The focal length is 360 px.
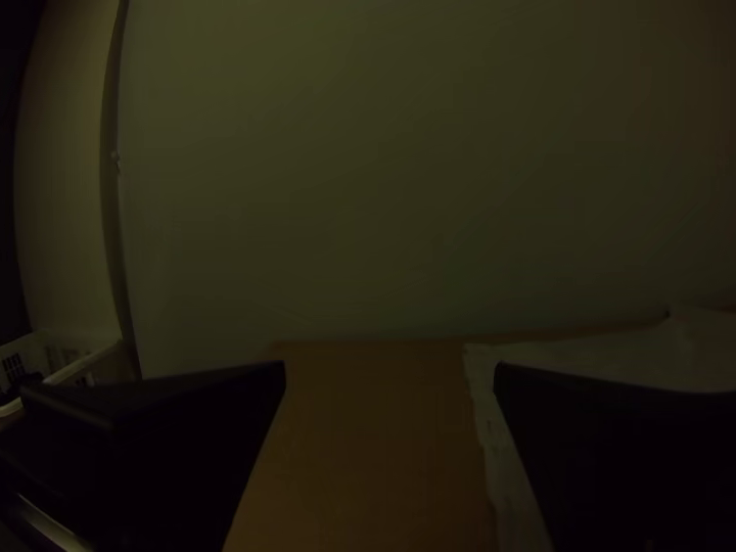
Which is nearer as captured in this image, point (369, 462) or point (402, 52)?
point (369, 462)

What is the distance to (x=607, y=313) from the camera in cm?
53.7

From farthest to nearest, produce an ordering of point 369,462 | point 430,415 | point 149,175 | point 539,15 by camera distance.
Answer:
point 149,175 > point 539,15 > point 430,415 > point 369,462

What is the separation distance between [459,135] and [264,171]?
0.32 m

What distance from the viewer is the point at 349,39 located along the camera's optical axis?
0.49 metres

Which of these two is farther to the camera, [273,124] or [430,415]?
[273,124]

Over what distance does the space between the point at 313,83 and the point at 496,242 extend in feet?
1.30

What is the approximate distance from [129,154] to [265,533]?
2.290 ft

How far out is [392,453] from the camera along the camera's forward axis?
0.890 feet

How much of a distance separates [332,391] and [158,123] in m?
0.58

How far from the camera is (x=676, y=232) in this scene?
0.49m

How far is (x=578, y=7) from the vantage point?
1.388 feet

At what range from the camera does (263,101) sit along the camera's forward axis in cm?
52.3

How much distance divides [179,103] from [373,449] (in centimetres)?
64.3

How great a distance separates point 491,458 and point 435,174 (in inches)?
16.39

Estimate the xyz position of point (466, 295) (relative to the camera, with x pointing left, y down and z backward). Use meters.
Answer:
(-0.160, 0.032, -0.561)

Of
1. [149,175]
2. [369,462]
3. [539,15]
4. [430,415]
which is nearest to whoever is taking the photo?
[369,462]

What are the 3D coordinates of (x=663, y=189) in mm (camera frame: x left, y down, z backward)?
(-555, -168, -479)

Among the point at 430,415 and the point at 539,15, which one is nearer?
the point at 430,415

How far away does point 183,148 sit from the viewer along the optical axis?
55.1 centimetres

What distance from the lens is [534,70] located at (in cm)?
46.9

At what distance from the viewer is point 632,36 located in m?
0.42

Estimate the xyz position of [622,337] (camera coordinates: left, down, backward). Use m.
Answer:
(-0.373, 0.091, -0.418)
